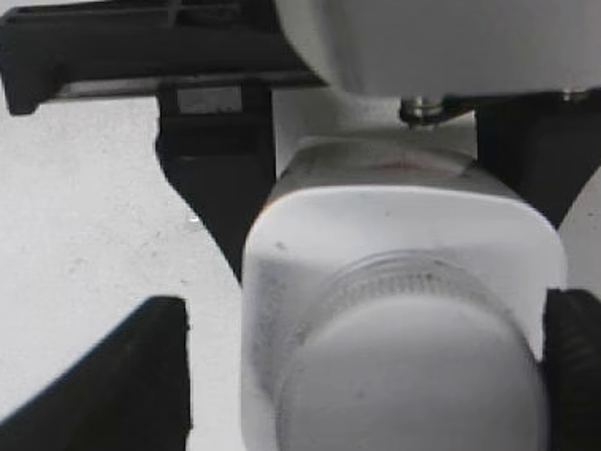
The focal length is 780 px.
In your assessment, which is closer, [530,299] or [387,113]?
[530,299]

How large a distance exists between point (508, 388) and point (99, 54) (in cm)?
10.2

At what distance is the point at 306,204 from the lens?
13.1 cm

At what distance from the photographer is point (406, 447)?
0.107 metres

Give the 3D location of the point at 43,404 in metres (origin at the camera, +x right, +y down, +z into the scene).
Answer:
(-0.028, 0.020, 0.092)

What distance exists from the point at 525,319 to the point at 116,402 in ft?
0.224

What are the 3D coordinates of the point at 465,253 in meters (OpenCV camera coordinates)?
(0.027, 0.005, 0.126)

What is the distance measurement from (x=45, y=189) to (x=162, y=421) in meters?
0.137

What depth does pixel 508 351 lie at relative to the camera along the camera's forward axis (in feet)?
0.341

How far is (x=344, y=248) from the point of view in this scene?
0.423ft

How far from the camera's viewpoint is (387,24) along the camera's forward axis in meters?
0.082

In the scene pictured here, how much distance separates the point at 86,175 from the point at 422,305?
0.149 metres

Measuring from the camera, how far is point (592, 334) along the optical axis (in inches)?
3.89

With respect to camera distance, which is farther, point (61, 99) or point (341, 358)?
point (61, 99)

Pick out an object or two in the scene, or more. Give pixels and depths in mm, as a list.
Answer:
- cap [409,432]: 106 mm
- bottle [403,235]: 127 mm

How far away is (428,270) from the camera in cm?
11.6

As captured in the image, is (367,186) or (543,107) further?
(543,107)

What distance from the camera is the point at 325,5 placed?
8.2 cm
